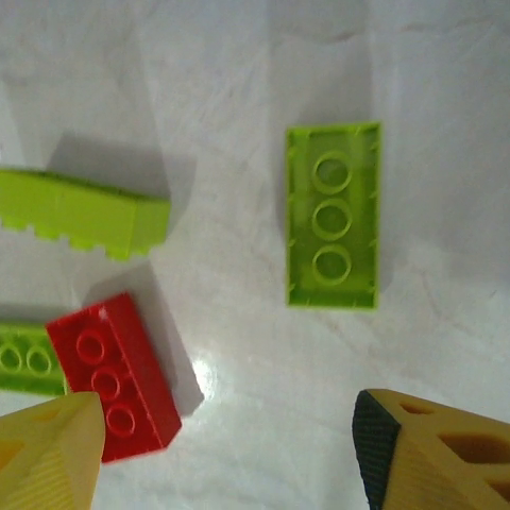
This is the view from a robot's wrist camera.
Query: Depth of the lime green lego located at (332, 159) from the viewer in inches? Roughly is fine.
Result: About 6 in.
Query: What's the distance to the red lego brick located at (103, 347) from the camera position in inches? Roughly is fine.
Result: 7 in, roughly.
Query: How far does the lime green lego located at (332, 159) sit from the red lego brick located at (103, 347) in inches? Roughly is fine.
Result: Roughly 4 in.
